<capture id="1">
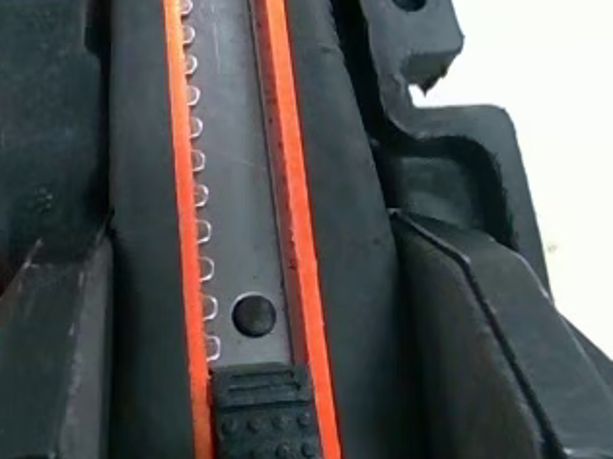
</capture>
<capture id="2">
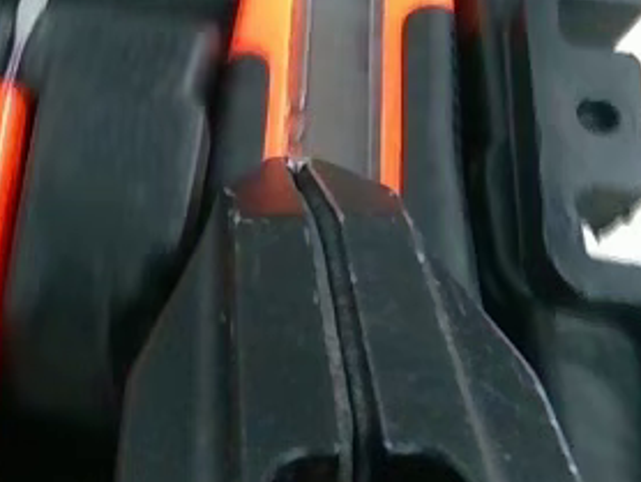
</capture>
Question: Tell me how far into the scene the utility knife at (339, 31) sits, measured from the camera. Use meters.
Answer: Close to 0.112 m.

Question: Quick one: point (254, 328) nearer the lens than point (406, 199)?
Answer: Yes.

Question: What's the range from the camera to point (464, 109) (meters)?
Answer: It's roughly 0.110 m from the lens.

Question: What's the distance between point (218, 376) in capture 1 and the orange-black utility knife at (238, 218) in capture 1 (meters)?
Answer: I'd say 0.019 m.

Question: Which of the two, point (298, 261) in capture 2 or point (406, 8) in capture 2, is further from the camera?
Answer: Point (406, 8) in capture 2, by depth.

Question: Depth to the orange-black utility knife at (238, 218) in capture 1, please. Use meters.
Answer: Roughly 0.091 m.

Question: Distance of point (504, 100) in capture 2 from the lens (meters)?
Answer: Maybe 0.106 m.

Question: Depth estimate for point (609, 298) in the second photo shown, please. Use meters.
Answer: Around 0.092 m.

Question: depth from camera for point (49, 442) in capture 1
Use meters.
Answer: Approximately 0.058 m.

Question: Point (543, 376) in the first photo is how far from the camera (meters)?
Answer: Somewhere near 0.067 m.

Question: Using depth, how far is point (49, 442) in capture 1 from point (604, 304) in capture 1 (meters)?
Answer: 0.089 m

